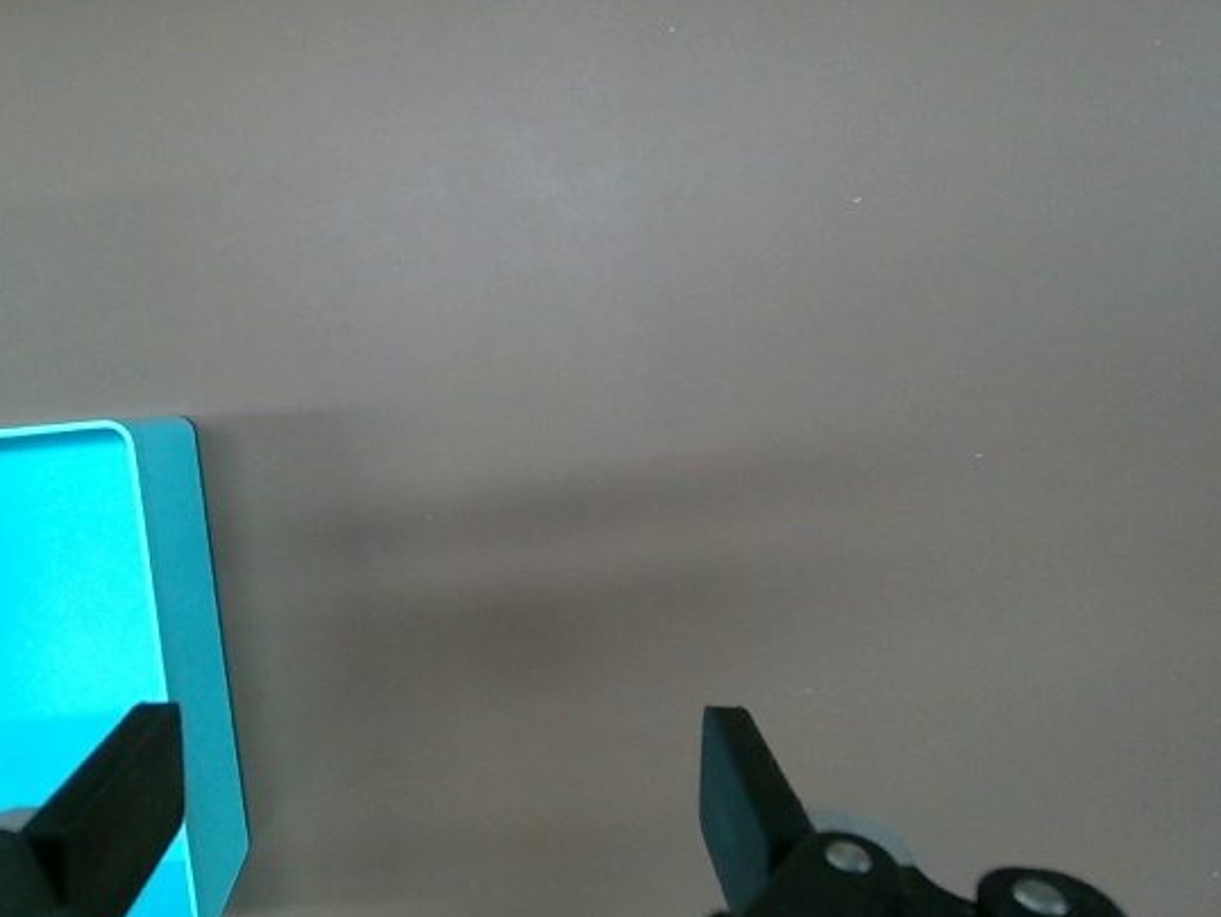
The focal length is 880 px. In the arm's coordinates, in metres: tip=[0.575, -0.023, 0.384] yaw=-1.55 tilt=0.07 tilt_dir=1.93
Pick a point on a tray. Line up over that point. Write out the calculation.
Tray: pixel (189, 586)
Going straight down, the gripper lands at: (529, 417)
Error right in the picture ≈ -0.202 m
Error up in the picture ≈ -0.093 m
Picture right, in the arm's axes = (cos(yaw), sin(yaw)) = (cos(-1.55), sin(-1.55)) = (0.021, -1.000)
Picture up, in the arm's axes = (-sin(yaw), cos(yaw)) = (1.000, 0.021)
Move = error right × picture right + error up × picture up = -0.202 × (0.021, -1.000) + (-0.093) × (1.000, 0.021) = (-0.097, 0.200) m
Goal = tip + move = (0.575, -0.023) + (-0.097, 0.200) = (0.478, 0.177) m
Length of the move = √((-0.097)² + 0.200²) = 0.222 m
Lined up to begin with (within 0.02 m)? 0.222 ≥ 0.02, so no
